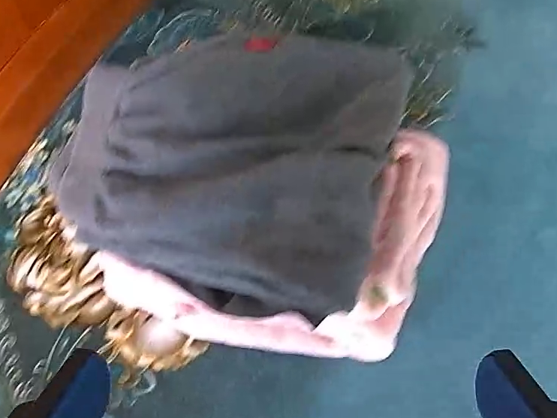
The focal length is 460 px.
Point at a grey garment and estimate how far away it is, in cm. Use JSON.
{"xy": [227, 167], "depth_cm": 30.3}
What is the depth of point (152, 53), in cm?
66.1
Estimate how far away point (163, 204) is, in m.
0.311
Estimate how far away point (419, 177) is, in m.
0.387
